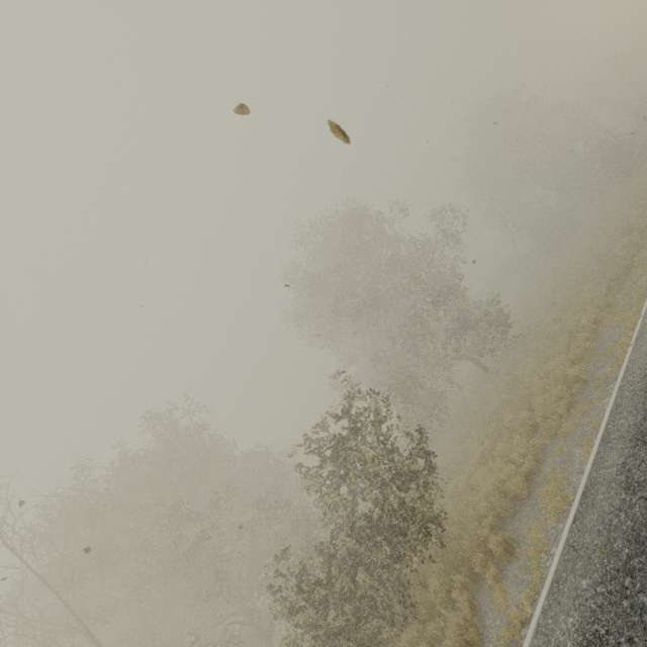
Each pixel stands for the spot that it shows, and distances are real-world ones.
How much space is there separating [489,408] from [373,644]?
35.1ft

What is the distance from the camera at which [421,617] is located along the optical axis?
8.54 m

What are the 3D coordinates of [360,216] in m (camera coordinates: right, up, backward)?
(2.69, 7.77, -23.58)

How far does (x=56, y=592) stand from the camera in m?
11.1

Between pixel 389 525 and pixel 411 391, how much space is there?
44.0ft

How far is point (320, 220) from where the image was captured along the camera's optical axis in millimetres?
26469

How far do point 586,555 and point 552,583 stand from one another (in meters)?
0.80

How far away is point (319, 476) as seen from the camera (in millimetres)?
10797

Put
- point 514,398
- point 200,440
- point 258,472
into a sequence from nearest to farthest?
point 514,398 < point 200,440 < point 258,472

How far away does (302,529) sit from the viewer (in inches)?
757

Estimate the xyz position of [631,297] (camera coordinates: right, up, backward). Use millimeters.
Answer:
(10073, 844, -10586)

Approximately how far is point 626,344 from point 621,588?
6.76 meters

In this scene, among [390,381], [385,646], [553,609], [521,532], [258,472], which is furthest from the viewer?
[258,472]

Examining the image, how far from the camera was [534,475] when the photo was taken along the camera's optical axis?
861 cm

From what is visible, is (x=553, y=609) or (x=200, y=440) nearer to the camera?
(x=553, y=609)

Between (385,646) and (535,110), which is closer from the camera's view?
(385,646)

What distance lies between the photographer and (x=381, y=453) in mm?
9305

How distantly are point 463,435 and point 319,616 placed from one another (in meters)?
11.8

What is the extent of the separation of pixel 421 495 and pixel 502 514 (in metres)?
2.14

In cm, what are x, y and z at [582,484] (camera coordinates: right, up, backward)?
(507, -315, -632)

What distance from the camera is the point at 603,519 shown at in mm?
5207

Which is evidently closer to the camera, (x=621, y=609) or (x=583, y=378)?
(x=621, y=609)
